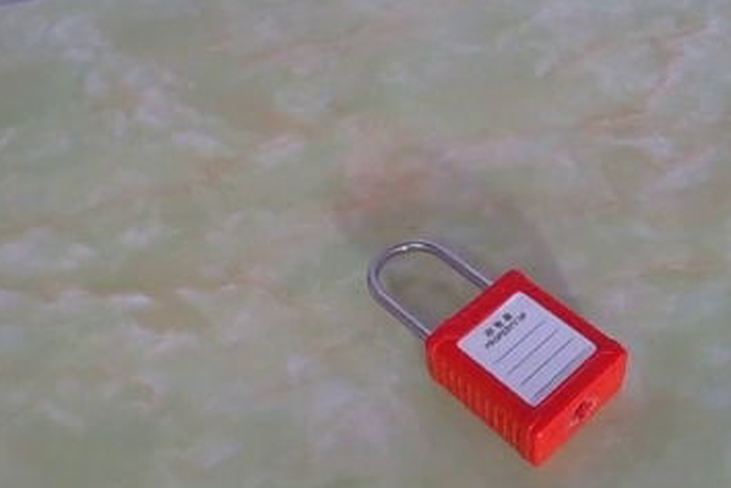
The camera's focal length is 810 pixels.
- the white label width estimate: 1 inch.
